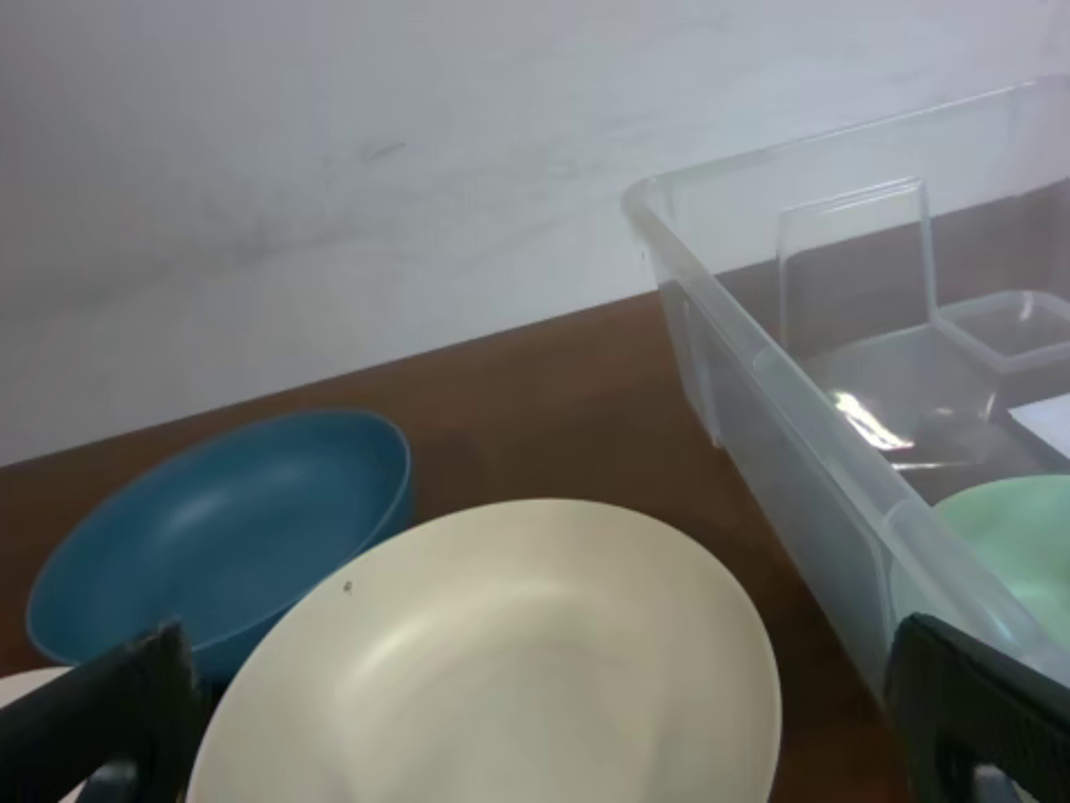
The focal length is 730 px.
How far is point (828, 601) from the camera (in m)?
0.282
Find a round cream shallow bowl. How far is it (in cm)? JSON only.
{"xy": [527, 659], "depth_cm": 31.3}
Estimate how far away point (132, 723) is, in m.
0.081
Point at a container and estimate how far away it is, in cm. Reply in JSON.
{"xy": [946, 264], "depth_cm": 46.1}
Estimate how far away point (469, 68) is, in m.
0.523
